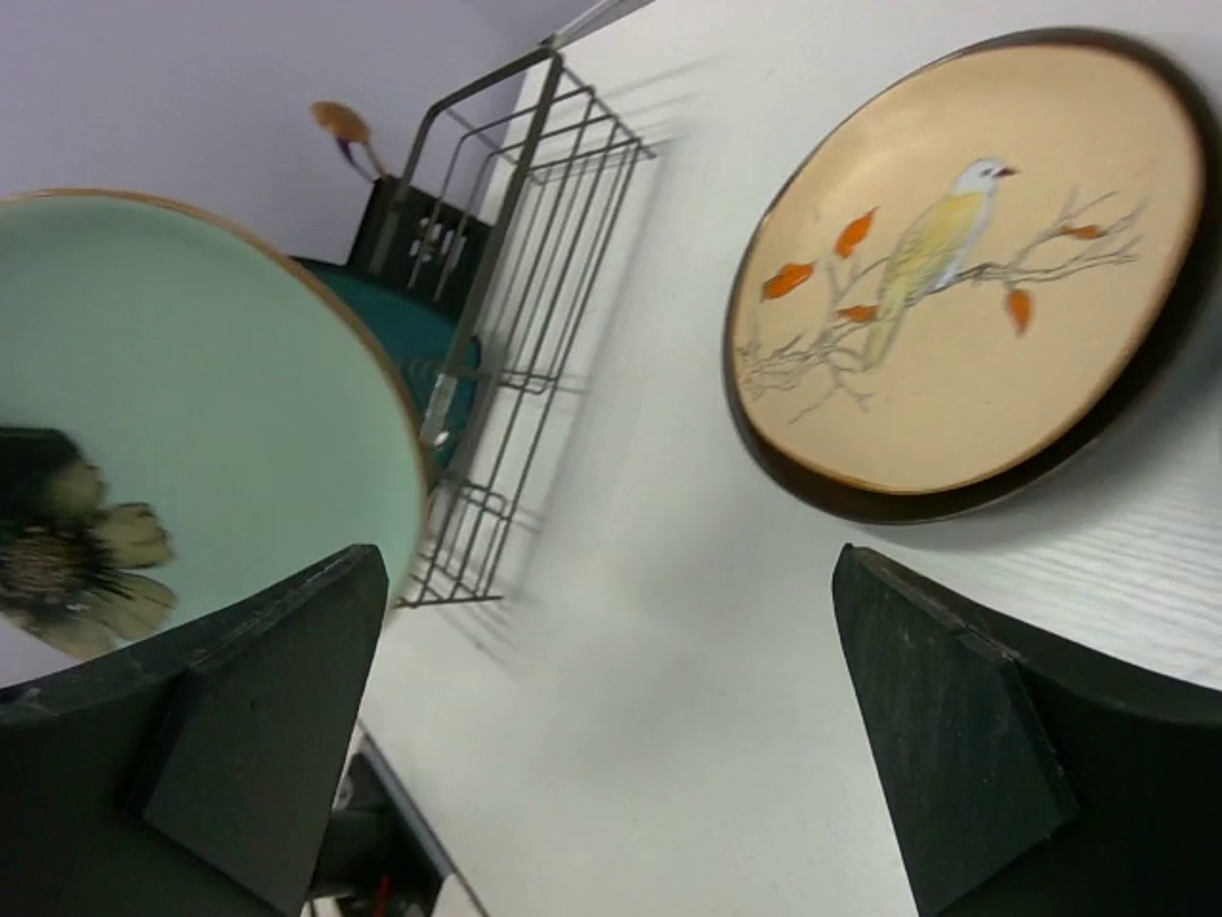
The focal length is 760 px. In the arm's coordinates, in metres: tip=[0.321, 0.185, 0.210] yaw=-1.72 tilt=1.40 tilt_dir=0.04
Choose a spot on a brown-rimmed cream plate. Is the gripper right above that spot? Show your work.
Brown-rimmed cream plate: pixel (965, 287)
Spot straight below the gripper: (1041, 679)
Offset right in the picture ≈ 0.017 m (as if seen from straight overhead; perspective puts the point's pixel left of the landing spot)
Offset up in the picture ≈ 0.157 m
Picture right, in the arm's axes = (cos(yaw), sin(yaw)) = (cos(-1.72), sin(-1.72)) = (-0.149, -0.989)
Picture up, in the arm's axes = (-sin(yaw), cos(yaw)) = (0.989, -0.149)
Move = offset right × picture right + offset up × picture up = 0.017 × (-0.149, -0.989) + 0.157 × (0.989, -0.149) = (0.153, -0.040) m
Goal = tip + move = (0.321, 0.185) + (0.153, -0.040) = (0.474, 0.145) m
Length of the move = √(0.153² + (-0.040)²) = 0.158 m
Lined up (within 0.02 m)? 0.158 ≥ 0.02, so no
